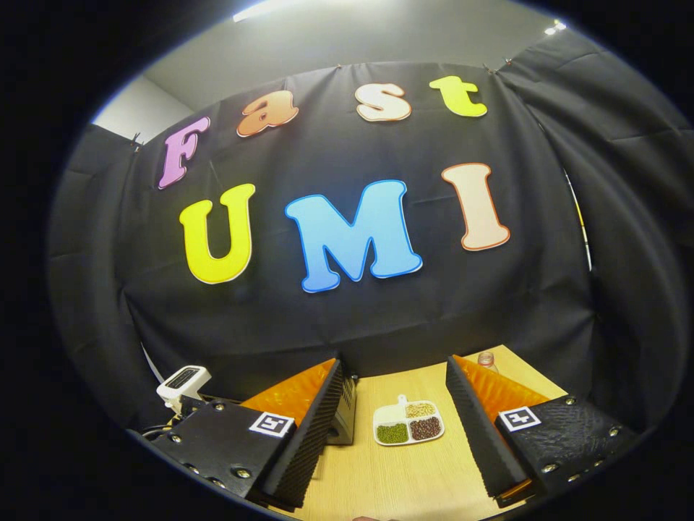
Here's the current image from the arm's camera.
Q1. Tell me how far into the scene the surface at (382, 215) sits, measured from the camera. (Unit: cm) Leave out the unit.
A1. 61.4

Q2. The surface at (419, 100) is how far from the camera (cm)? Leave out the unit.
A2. 59.3

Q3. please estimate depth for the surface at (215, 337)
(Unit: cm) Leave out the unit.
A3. 64.8

